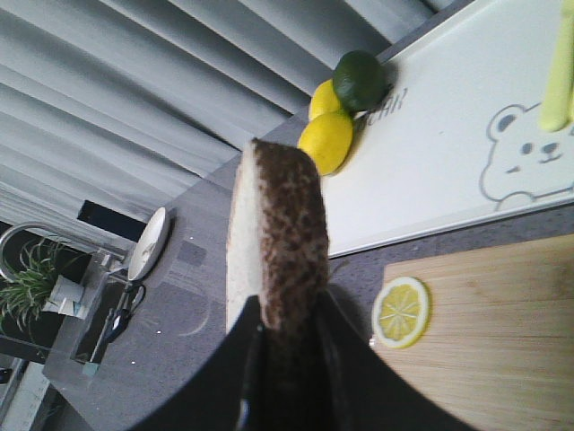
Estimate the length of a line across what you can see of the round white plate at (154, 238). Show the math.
True span ~ 20.5 cm
Edges: (132, 280), (166, 212)
Span in the image = sqrt((166 - 132)**2 + (280 - 212)**2) = 76 px
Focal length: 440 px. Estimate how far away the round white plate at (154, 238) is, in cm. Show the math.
Depth = focal length * true span / span in the image = 440 * 20.5 / 76 = 118.7 cm
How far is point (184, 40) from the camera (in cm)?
71.9
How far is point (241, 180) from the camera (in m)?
0.127
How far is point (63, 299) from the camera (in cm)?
206.2
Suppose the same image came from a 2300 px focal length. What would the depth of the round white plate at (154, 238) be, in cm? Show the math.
Depth = focal length * true span / span in the image = 2300 * 20.5 / 76 = 620.4 cm
